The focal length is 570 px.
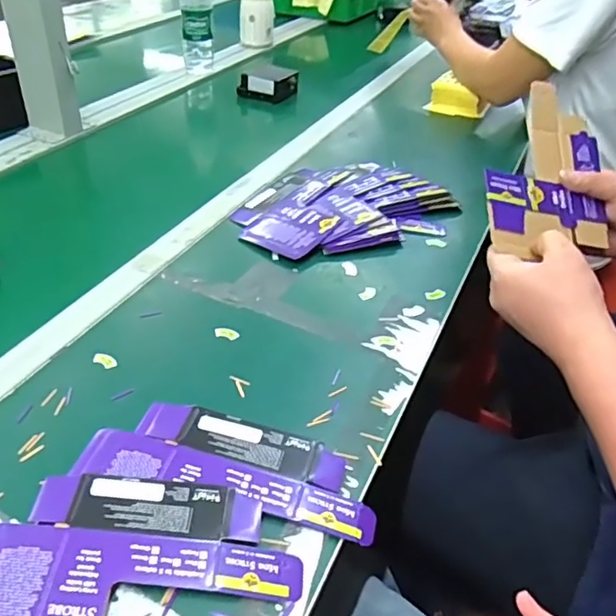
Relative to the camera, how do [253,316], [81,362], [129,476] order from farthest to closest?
[253,316]
[81,362]
[129,476]

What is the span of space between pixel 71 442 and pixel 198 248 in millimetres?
290

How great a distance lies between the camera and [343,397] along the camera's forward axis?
49.5cm

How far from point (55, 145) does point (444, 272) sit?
61.2 cm

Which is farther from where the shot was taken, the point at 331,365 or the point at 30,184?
the point at 30,184

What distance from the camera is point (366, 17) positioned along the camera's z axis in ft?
5.275

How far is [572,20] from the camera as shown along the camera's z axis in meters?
0.839

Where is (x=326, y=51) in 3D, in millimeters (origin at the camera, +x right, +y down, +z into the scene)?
(48, -713, 1633)

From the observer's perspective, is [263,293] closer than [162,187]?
Yes

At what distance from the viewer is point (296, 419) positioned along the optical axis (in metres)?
0.469

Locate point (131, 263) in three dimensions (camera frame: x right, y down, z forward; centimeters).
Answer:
(-19.5, -4.9, 62.1)

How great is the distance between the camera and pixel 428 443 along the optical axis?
0.570 metres

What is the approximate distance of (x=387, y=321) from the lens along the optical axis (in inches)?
23.08

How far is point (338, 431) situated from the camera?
46.4cm

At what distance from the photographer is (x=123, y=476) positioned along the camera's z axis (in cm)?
40.0

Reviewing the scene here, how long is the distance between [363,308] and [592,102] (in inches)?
22.67

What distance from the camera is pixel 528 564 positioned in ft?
1.718

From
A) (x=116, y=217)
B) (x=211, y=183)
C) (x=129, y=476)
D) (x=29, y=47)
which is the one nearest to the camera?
(x=129, y=476)

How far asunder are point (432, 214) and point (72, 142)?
22.45 inches

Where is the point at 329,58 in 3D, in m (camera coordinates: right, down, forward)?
(0.058, -0.703, 1.652)

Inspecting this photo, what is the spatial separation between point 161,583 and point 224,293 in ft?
1.033

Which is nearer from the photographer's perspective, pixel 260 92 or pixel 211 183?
pixel 260 92

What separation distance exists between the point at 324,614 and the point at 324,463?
127 mm
